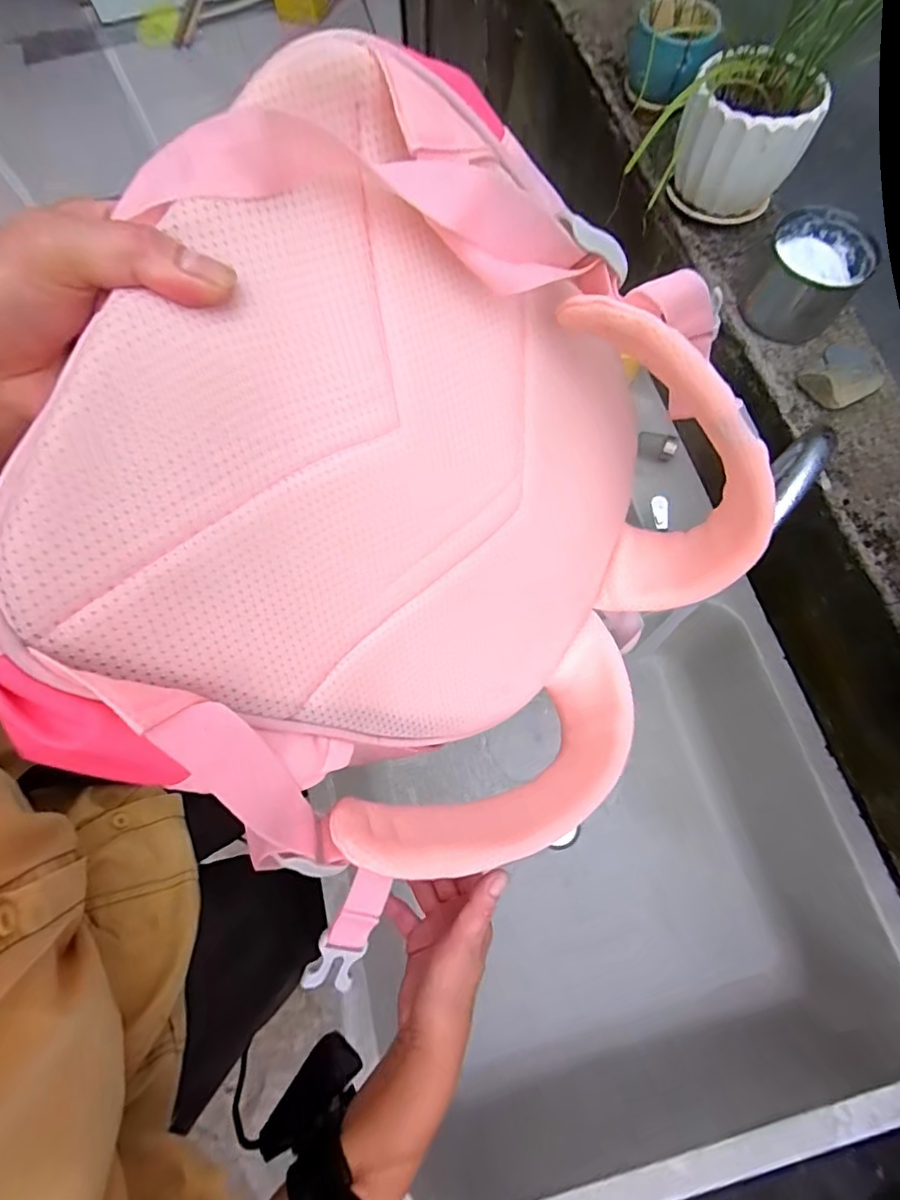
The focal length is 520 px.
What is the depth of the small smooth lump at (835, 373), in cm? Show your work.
Edge pixels: (814, 403), (870, 355)
True size ≈ 7.7 cm
Size in pixels = √((870 - 814)² + (403 - 355)²) = 74 px
Depth = focal length · true size / size in pixels = 520 · 7.7 / 74 = 54.1 cm
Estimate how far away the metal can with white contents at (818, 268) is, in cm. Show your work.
Edge pixels: (852, 216), (756, 333)
True size ≈ 16.0 cm
Size in pixels = √((852 - 756)² + (333 - 216)²) = 151 px
Depth = focal length · true size / size in pixels = 520 · 16.0 / 151 = 55.1 cm
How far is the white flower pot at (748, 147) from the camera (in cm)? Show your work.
Edge pixels: (676, 131), (818, 131)
True size ≈ 15.6 cm
Size in pixels = 818 - 676 = 142 px
Depth = focal length · true size / size in pixels = 520 · 15.6 / 142 = 57.1 cm
